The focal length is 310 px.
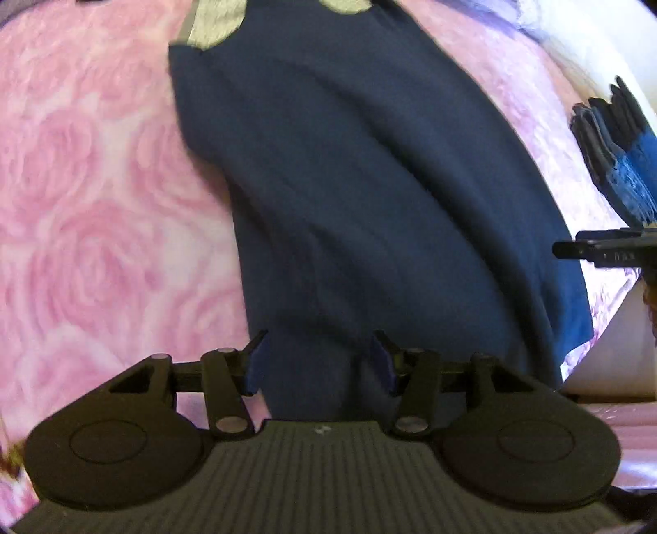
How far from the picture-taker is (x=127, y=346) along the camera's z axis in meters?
0.199

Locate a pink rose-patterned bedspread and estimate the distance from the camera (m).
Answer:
[82,205], 0.212 m

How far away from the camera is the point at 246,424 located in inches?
2.42

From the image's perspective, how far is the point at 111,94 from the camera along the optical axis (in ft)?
0.799

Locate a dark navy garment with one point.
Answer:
[369, 185]

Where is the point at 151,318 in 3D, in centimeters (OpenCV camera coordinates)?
(-13.5, 4.2, 21.1)

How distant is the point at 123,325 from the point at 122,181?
0.427ft

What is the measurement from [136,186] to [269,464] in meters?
0.265

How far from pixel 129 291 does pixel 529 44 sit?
4.475ft

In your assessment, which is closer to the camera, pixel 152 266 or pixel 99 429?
pixel 99 429

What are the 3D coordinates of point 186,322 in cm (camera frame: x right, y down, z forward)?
(-10.7, 4.4, 21.8)

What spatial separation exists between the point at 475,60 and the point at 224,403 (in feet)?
2.356

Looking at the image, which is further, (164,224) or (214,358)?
(164,224)

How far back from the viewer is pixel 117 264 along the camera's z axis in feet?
0.695

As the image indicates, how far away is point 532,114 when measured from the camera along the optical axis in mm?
501

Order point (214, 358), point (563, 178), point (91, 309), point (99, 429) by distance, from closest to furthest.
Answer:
point (99, 429) < point (214, 358) < point (91, 309) < point (563, 178)

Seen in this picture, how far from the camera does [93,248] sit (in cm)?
20.8

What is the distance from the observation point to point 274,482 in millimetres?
45

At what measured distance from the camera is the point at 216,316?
225 mm
